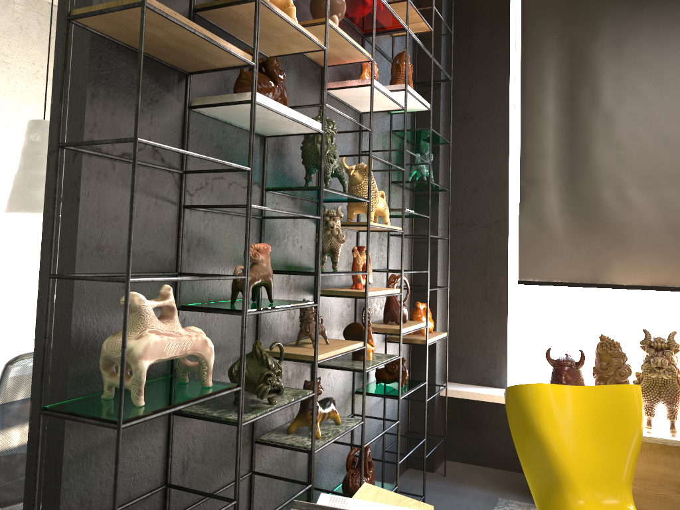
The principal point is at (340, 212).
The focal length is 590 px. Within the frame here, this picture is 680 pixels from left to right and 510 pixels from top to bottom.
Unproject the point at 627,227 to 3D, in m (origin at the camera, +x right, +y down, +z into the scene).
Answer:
(1.90, 0.10, 3.89)

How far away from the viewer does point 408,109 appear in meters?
3.70

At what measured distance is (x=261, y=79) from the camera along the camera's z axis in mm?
2044

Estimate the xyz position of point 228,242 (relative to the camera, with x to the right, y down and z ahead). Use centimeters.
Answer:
(-42, 11, 219)

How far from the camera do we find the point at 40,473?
5.06 ft

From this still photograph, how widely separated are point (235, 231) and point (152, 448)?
0.80 metres

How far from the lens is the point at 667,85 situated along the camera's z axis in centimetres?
389

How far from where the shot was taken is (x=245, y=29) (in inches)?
84.9

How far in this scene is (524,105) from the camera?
14.0 ft

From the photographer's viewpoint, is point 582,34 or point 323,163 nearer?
point 323,163

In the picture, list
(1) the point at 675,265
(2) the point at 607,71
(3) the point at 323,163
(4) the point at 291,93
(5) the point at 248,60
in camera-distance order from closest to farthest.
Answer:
(5) the point at 248,60 → (3) the point at 323,163 → (4) the point at 291,93 → (1) the point at 675,265 → (2) the point at 607,71

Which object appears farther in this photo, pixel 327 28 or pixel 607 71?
pixel 607 71

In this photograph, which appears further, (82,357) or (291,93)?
(291,93)

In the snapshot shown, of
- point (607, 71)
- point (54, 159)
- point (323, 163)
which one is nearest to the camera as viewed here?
point (54, 159)

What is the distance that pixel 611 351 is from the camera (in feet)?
10.8

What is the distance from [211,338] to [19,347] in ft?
2.33

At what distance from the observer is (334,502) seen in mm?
1948

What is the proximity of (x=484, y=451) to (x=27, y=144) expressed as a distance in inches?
148

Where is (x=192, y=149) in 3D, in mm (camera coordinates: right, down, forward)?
(-505, -216, 2006)

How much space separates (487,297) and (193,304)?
2789mm

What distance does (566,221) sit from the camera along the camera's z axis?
13.4 feet

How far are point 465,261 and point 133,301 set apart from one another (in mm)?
3180

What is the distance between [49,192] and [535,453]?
2.35m
